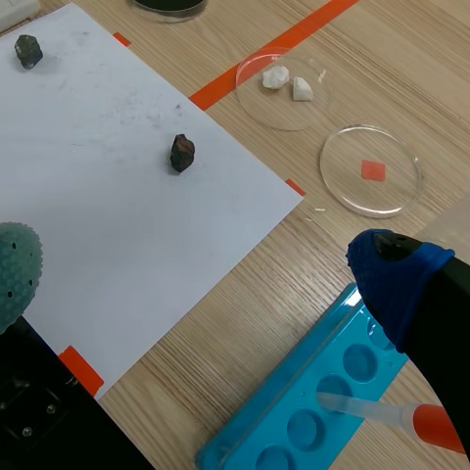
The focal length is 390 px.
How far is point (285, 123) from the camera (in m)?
0.34
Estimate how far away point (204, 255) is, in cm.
28.9
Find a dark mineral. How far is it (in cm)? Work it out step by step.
Pixel: (28, 53)
Endpoints: (16, 55), (39, 46)
Span in pixels = √((39 − 16)² + (55 − 46)²) = 25 px
Actual span ≈ 2.0 cm
Depth = focal length × actual span / span in pixels = 390 × 2.0 / 25 = 31.2 cm
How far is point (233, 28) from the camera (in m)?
0.39
